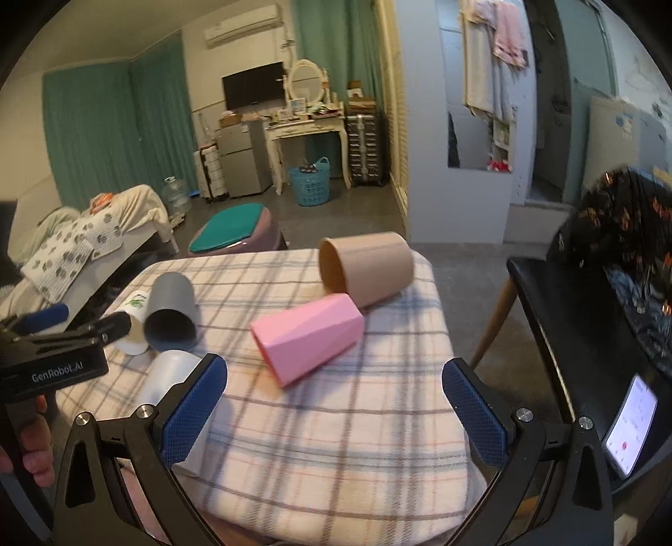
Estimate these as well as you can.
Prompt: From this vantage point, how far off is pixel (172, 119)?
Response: 2.360 metres

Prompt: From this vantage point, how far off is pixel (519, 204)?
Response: 1.177 metres

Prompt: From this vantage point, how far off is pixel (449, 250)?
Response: 1.344 metres

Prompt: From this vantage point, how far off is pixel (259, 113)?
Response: 2.294 metres

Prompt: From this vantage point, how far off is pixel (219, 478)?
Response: 0.154 metres

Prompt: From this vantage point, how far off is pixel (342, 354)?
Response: 0.254 metres

